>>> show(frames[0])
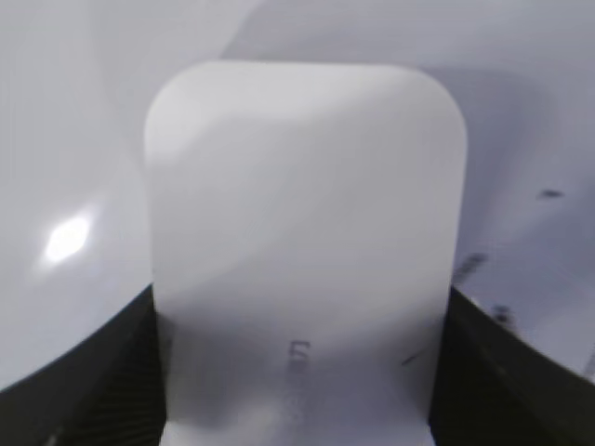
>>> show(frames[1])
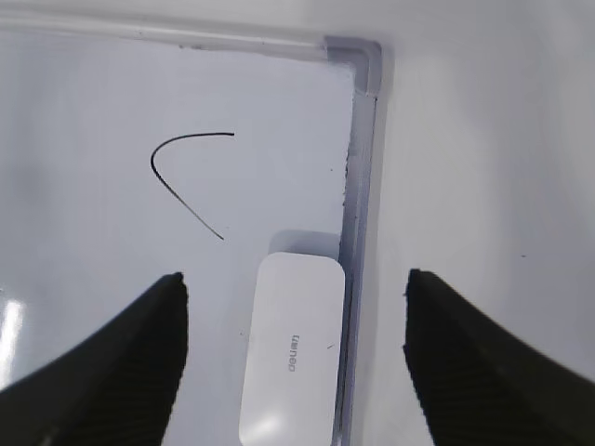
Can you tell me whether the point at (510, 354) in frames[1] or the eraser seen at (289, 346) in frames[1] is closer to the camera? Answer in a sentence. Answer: Weighing the point at (510, 354) in frames[1] against the eraser seen at (289, 346) in frames[1] for camera distance, the nearer is the point at (510, 354) in frames[1].
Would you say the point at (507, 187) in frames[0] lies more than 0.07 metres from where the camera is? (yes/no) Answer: yes
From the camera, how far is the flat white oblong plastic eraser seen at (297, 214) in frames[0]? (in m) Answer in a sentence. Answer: From where the picture was taken, the flat white oblong plastic eraser seen at (297, 214) in frames[0] is about 0.087 metres away.
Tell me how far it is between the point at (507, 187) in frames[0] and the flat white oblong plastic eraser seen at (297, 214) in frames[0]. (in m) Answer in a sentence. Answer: The point at (507, 187) in frames[0] and the flat white oblong plastic eraser seen at (297, 214) in frames[0] are 0.062 metres apart.
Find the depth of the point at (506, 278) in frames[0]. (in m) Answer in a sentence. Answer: Along the camera's viewing axis, the point at (506, 278) in frames[0] is 0.128 metres out.
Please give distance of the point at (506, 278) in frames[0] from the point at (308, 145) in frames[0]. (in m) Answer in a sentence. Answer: Between the point at (506, 278) in frames[0] and the point at (308, 145) in frames[0], the distance is 0.077 metres.
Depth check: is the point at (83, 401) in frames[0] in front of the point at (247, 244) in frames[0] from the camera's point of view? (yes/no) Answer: yes
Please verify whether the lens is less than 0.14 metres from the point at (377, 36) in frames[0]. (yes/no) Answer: yes
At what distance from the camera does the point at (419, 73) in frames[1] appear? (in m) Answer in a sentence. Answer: The camera depth at the point at (419, 73) in frames[1] is 0.371 metres.
